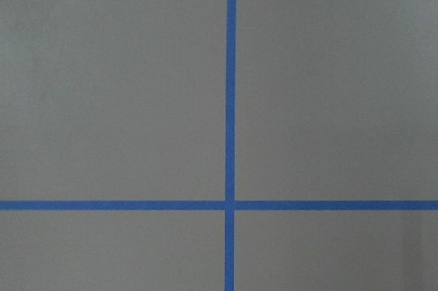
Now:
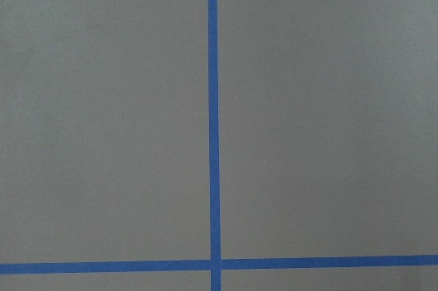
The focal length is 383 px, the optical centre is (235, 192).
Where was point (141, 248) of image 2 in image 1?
[160, 189]
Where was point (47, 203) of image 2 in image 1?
[73, 145]
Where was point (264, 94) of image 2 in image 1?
[279, 43]
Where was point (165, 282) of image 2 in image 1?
[182, 220]
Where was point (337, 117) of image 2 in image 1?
[350, 67]
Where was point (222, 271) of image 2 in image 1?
[236, 211]
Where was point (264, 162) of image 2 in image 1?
[277, 110]
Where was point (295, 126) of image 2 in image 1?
[308, 75]
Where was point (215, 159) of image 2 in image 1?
[230, 107]
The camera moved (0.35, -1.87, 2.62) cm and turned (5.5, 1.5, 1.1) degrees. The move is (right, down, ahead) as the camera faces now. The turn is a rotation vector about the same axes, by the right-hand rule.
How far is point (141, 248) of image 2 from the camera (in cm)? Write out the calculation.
Match in image 1: (160, 189)
Lens distortion: small
With the camera's turn undone = (160, 189) rotated by (-5.5, -1.5, -1.1) degrees = (150, 227)
Shift in y = 227 - 248 = -21 px
Pixels from centre = 227 - 192 = 35 px
Depth = (focal length * move down - pixels from centre * move ahead) / shift = (383 * (-1.87) - 35 * 2.62) / (-21) = (-716.21 - 91.7) / (-21) = -807.91 / (-21) = 38.5 cm
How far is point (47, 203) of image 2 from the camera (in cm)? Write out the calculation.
Match in image 1: (73, 145)
Lens distortion: small
With the camera's turn undone = (73, 145) rotated by (-5.5, -1.5, -1.1) degrees = (62, 185)
Shift in y = 185 - 203 = -18 px
Pixels from centre = 185 - 192 = -7 px
Depth = (focal length * move down - pixels from centre * move ahead) / shift = (383 * (-1.87) - (-7) * 2.62) / (-18) = (-716.21 - (-18.34)) / (-18) = -697.87 / (-18) = 38.8 cm
